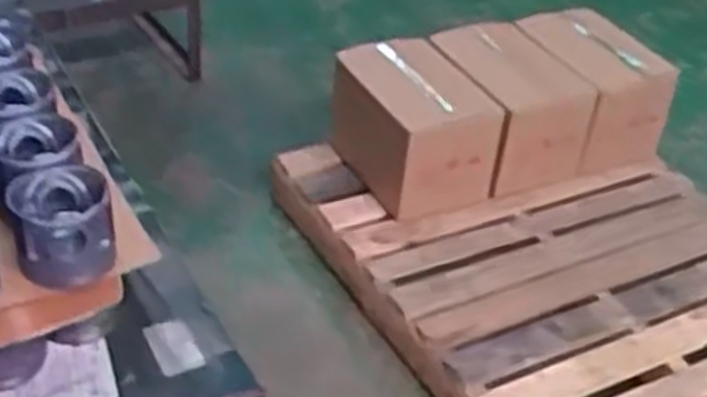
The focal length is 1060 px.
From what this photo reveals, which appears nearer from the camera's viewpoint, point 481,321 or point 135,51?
point 481,321

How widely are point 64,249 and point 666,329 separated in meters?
1.47

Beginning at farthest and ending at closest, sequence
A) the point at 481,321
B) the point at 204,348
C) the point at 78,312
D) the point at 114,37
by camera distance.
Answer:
the point at 114,37 > the point at 481,321 > the point at 204,348 > the point at 78,312

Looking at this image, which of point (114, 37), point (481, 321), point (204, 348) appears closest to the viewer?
point (204, 348)

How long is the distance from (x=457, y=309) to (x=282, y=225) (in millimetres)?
483

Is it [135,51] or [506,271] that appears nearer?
[506,271]

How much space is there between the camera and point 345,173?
2.28 metres

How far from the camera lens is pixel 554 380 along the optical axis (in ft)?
6.31

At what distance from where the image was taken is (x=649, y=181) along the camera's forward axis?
2.45 m

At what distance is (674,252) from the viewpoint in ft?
7.38

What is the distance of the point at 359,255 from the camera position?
7.022 ft

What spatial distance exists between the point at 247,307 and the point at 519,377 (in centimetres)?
56.5

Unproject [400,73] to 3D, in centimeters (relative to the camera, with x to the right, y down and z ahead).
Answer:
(9.4, -24.7, 210.2)

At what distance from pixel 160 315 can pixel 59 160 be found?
17.4cm

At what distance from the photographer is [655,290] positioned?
213.6 centimetres

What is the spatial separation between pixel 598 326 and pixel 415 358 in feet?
1.23

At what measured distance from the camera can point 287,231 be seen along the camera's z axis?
2271 mm

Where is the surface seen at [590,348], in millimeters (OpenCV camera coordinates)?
(445, 282, 1981)

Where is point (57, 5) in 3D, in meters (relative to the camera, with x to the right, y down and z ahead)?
(-0.659, -0.430, 2.360)

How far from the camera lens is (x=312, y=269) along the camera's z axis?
218.0 centimetres

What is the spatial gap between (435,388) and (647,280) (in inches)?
21.02

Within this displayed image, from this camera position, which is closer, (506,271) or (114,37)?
(506,271)

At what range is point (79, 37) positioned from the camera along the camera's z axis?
2564 millimetres
